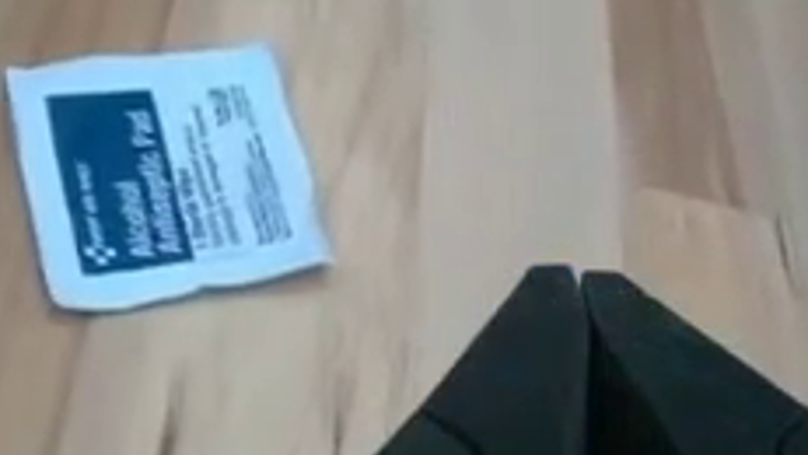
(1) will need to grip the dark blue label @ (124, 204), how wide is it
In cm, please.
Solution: 1.8 centimeters
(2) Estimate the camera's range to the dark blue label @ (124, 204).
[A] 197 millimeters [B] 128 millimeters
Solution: A
